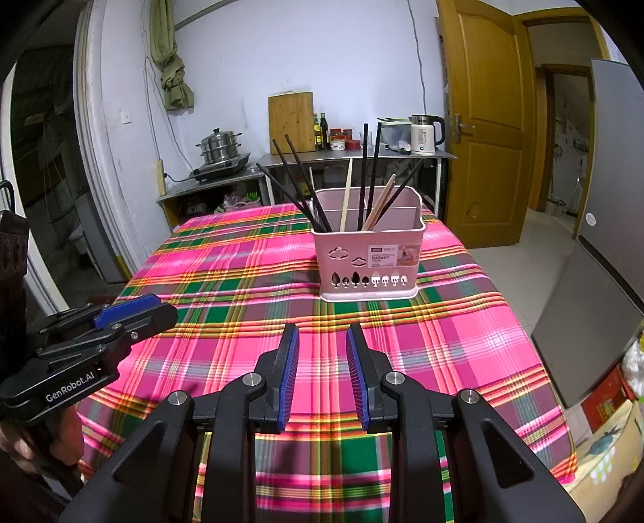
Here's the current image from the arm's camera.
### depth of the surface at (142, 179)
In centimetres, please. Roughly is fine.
112cm

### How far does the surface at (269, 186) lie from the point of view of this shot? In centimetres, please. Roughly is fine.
135cm

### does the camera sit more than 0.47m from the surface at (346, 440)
No

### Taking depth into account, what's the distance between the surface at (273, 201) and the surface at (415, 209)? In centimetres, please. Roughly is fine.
121cm

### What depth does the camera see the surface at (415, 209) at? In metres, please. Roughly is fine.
0.32m

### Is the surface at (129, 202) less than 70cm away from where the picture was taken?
No

